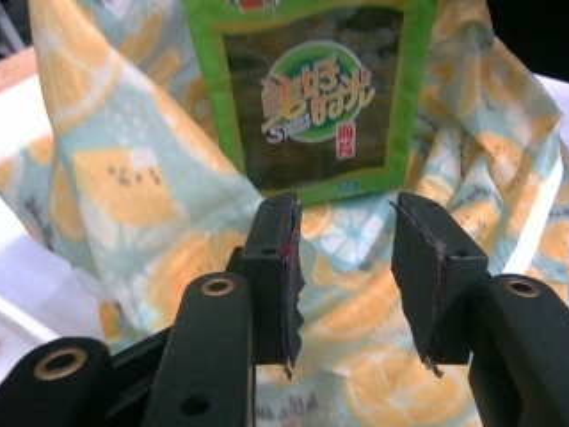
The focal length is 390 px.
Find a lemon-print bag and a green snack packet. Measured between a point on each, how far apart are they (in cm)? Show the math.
Lemon-print bag: pixel (127, 193), depth ≈ 10.4 cm
Green snack packet: pixel (312, 64), depth ≈ 17.2 cm
Offset in the image plane ≈ 7.9 cm
Depth offset = 17.2 − 10.4 = 6.8 cm
Distance = √(offset in the image plane² + depth offset²) = √(7.9² + 6.8²) = 10.4 cm
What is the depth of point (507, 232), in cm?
17.7
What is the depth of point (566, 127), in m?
0.31
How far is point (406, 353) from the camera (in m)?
0.15
